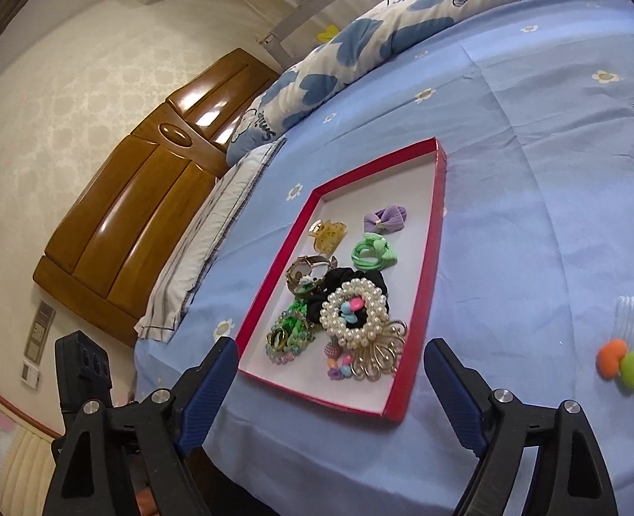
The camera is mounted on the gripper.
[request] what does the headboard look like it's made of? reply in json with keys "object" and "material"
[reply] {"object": "headboard", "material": "wood"}
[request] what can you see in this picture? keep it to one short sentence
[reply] a gripper over a blue bed with a shallow box of hair accessories, plus pillows and a headboard.
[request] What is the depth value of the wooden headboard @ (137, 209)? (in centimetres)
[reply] 93.2
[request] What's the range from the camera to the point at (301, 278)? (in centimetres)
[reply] 30.7
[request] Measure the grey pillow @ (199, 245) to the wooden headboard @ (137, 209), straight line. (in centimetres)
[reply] 49.8
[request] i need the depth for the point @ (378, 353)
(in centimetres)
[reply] 18.6
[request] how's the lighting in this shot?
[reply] bright enough, with some glare up top
